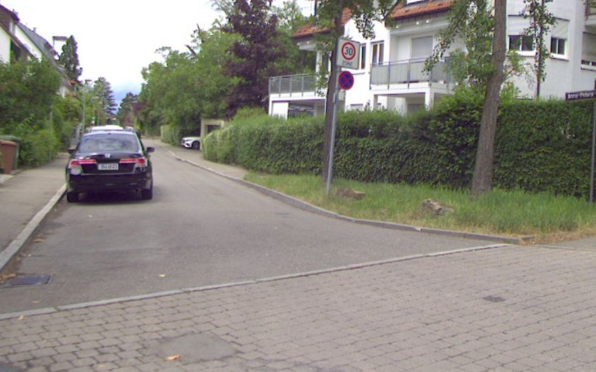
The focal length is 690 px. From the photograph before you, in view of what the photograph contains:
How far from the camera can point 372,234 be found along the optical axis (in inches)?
404

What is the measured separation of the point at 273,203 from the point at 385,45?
58.0ft

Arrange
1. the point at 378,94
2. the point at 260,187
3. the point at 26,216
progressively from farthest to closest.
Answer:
the point at 378,94
the point at 260,187
the point at 26,216

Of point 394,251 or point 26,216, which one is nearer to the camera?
point 394,251

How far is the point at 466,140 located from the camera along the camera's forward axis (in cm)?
1726

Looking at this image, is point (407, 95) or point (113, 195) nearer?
point (113, 195)

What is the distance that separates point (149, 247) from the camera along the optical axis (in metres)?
9.15

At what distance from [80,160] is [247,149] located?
41.1 ft

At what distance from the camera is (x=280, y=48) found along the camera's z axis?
147ft

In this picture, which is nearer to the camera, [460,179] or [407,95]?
[460,179]

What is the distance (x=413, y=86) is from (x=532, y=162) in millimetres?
11606

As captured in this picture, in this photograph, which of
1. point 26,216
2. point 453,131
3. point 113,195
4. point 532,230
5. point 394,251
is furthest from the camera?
point 453,131

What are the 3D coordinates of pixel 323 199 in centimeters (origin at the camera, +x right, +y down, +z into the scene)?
(54, 26, 1457)

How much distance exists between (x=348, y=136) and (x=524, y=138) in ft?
19.5

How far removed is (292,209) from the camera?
46.3ft

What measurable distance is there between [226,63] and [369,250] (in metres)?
38.1

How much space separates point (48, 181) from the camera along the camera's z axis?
1838 centimetres

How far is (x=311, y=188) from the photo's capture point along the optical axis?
16.6 metres

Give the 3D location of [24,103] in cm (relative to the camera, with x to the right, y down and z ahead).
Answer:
(-964, -281, 2404)

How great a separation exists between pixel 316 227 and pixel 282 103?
27.5 m

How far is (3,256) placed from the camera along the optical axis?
26.1 ft

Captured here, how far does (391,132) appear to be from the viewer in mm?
19609

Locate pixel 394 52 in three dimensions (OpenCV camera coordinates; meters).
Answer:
(4.38, -5.87, 30.89)
